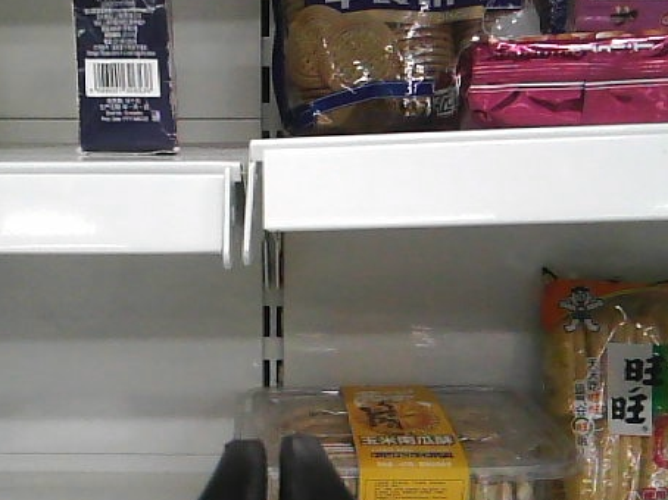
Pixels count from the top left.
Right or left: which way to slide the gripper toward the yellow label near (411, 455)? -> right
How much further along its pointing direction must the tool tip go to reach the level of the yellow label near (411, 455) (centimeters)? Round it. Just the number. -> 33
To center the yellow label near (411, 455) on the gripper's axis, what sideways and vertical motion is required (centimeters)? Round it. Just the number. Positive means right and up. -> 10, -20
